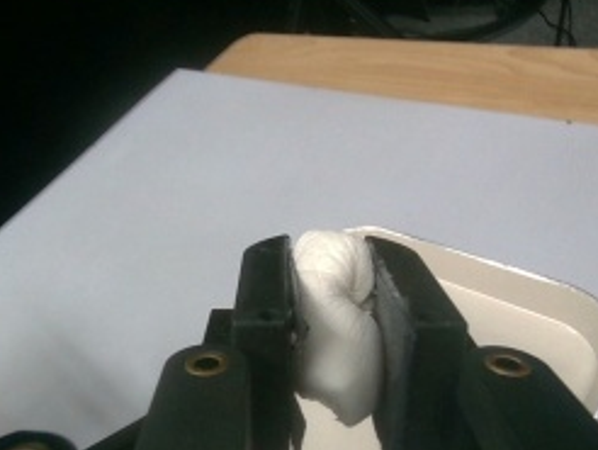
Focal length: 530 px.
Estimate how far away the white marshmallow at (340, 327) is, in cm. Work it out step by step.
True span ≈ 1.2 cm
Edges: (306, 328), (374, 327)
Span in the image = √((374 - 306)² + (328 - 327)²) = 68 px
Distance from the camera = focal length × true span / span in the image = 530 × 1.2 / 68 = 9.4 cm
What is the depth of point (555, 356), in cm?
21.5
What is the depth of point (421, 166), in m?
0.322
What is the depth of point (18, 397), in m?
0.333
